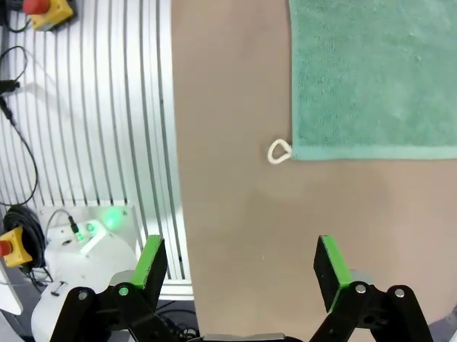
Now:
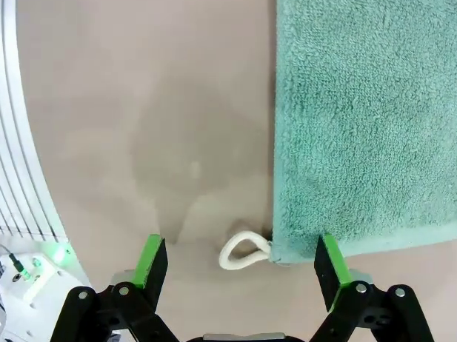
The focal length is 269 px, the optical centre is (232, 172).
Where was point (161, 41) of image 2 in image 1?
[247, 52]
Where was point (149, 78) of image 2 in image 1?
[242, 66]
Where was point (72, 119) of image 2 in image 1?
[200, 81]
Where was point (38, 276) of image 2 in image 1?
[92, 237]
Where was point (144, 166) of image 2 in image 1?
[235, 105]
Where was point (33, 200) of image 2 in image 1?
[98, 172]
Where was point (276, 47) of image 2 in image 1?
[291, 57]
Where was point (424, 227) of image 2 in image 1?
[371, 144]
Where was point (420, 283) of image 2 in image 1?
[381, 189]
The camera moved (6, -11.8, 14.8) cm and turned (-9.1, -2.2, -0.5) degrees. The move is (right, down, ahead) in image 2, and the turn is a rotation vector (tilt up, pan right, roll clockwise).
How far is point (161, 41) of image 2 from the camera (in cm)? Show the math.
Same point in image 1: (247, 52)
Lens distortion: too large to triangulate
Depth ≈ 10.5 cm
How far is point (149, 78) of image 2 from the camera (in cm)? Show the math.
Same point in image 1: (242, 66)
Lens distortion: too large to triangulate
Depth ≈ 11.2 cm
